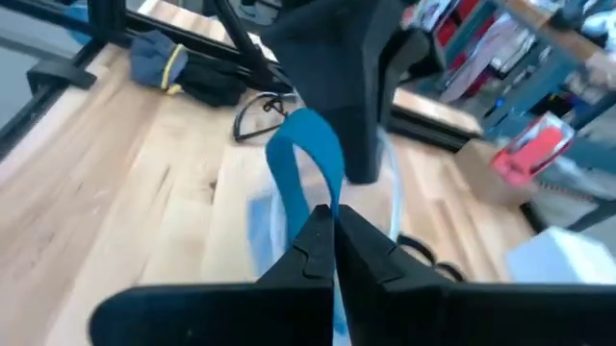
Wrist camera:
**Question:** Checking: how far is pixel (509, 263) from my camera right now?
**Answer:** 45.1 cm

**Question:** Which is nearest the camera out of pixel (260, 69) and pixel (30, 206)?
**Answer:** pixel (30, 206)

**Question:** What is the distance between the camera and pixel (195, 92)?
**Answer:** 41.7 cm

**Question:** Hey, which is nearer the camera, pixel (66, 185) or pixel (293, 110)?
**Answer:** pixel (66, 185)

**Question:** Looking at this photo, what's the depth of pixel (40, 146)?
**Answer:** 29.7 cm

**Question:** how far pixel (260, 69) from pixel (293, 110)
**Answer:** 7.8 cm

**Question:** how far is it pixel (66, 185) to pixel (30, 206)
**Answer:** 3.1 cm

